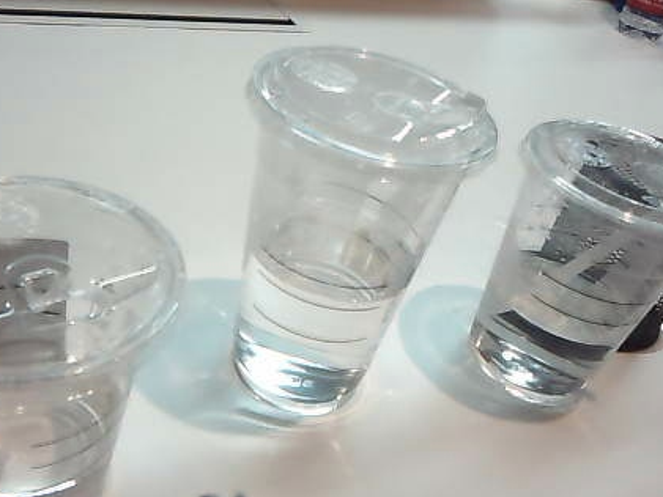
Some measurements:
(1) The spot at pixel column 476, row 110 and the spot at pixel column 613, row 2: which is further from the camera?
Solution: The spot at pixel column 613, row 2.
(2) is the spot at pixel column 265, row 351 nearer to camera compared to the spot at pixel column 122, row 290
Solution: No.
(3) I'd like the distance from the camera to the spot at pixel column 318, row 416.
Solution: 33.4 cm.
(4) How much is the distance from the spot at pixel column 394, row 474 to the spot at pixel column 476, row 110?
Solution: 16.1 cm.
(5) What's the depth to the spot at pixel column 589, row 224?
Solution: 30.4 cm.
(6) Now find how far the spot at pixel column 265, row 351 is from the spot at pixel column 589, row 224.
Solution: 14.7 cm.
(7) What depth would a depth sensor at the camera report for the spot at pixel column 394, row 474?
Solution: 31.9 cm.
